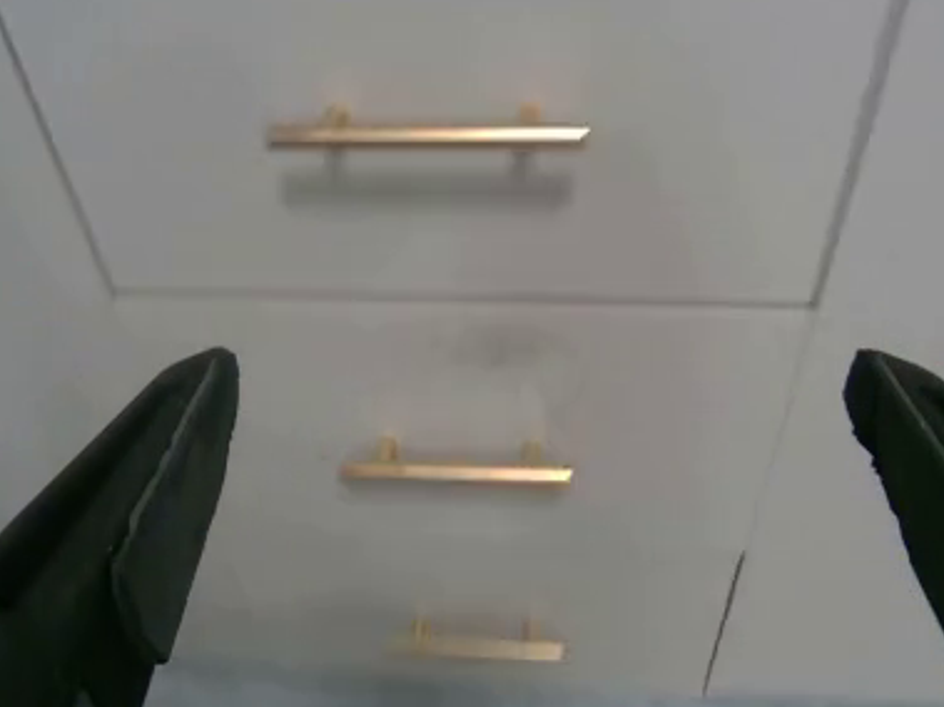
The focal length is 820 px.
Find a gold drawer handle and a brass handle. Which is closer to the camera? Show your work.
Gold drawer handle: pixel (531, 474), depth ≈ 54.4 cm
Brass handle: pixel (332, 133), depth ≈ 37.5 cm
Depths: 37.5 < 54.4
Closer to the camera: brass handle
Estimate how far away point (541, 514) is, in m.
0.610
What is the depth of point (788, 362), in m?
0.494
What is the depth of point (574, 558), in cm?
65.4
